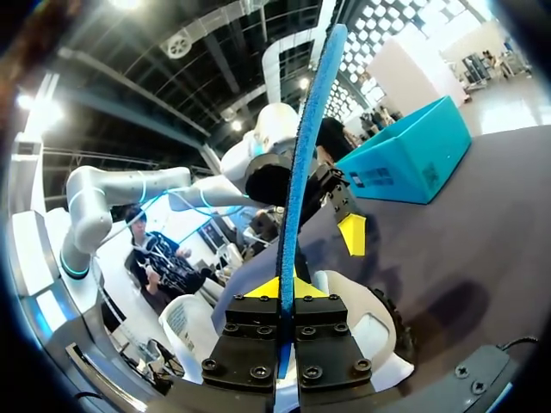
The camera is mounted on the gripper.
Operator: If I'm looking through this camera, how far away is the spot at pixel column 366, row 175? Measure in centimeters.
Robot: 44.3 centimeters
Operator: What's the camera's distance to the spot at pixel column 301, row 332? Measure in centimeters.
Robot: 6.2 centimeters
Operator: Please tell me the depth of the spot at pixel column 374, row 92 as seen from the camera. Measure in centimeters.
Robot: 492.1 centimeters
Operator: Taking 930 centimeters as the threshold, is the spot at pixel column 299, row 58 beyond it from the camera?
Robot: no
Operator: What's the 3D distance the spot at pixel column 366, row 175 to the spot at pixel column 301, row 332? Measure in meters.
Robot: 0.455 meters
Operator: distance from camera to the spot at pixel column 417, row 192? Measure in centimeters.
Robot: 28.6 centimeters
